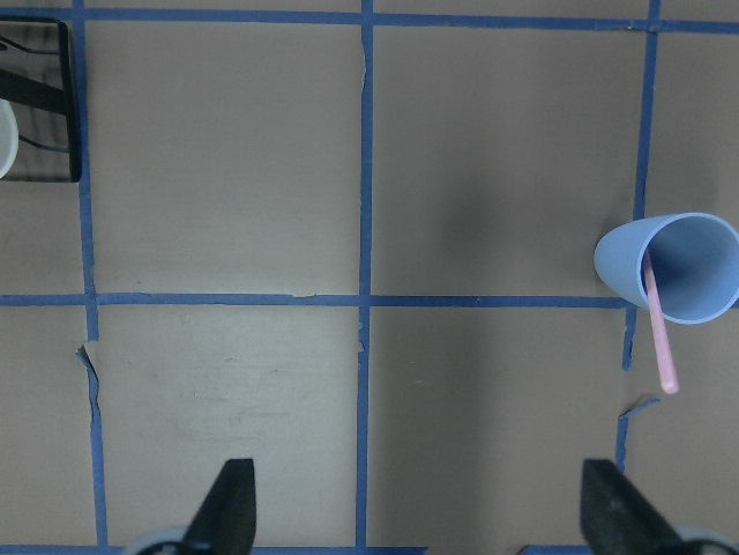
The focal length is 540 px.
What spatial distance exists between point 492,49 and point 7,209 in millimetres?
441

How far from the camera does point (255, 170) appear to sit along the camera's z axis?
46.5 centimetres

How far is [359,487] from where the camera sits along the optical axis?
50.2cm

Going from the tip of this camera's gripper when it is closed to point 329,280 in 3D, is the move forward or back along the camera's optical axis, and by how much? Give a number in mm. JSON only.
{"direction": "forward", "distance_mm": 317}

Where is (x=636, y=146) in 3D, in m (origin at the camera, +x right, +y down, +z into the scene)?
(0.231, -0.117, 0.468)

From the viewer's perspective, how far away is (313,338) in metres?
0.48

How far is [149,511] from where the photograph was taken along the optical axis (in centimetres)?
50.1

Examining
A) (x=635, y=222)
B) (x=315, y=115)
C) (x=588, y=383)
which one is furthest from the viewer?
(x=588, y=383)

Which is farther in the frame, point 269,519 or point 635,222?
point 269,519

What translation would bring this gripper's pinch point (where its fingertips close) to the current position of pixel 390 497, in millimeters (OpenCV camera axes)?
(5, 147, 343)

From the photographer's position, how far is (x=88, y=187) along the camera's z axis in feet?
1.52

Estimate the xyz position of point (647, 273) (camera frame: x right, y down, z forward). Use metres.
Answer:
(0.218, -0.005, 0.425)

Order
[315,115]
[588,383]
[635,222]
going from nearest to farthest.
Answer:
[635,222], [315,115], [588,383]

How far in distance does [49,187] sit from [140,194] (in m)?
0.08

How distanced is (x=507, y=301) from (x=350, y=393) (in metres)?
0.17

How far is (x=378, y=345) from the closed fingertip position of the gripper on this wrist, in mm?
325

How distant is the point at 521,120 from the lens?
1.521 feet

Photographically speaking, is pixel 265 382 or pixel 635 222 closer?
pixel 635 222

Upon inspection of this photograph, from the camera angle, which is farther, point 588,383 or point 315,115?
point 588,383

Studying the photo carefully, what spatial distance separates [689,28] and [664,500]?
0.43m

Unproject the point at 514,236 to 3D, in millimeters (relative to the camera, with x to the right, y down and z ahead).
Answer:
(126, -38, 476)

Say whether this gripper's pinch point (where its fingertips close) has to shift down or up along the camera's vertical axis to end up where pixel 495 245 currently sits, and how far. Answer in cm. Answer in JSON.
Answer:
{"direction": "up", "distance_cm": 8.8}

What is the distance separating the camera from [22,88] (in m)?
0.38

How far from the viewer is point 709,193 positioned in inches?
18.68

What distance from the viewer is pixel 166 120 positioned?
45.8 cm

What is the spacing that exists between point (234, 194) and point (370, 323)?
164 mm

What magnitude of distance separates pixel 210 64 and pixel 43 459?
38.8cm
